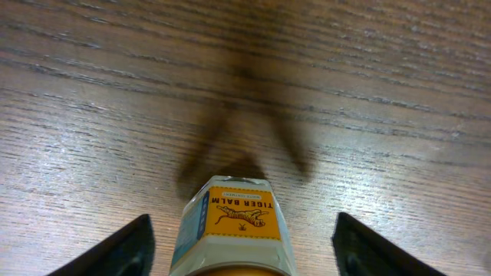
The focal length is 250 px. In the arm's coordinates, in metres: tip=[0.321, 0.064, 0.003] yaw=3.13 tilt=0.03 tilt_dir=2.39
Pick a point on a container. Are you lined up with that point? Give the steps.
Container: at (232, 242)
Spot straight below the gripper: (243, 197)
Offset right in the image ≈ -0.003 m
Offset up in the image ≈ 0.014 m, ignoring height (the point only appears below the landing spot because of the viewpoint)
Image right, in the arm's axes = (cos(yaw), sin(yaw)) = (cos(3.13), sin(3.13)) = (-1.000, 0.012)
Image up, in the arm's axes = (-sin(yaw), cos(yaw)) = (-0.012, -1.000)
Move = offset right × image right + offset up × image up = -0.003 × (-1.000, 0.012) + 0.014 × (-0.012, -1.000) = (0.003, -0.014) m
New position = tip + move = (0.321, 0.064) + (0.003, -0.014) = (0.324, 0.050) m
Length of the move = √(0.003² + (-0.014)²) = 0.014 m
Lined up (within 0.02 m)? 0.014 < 0.02, so yes
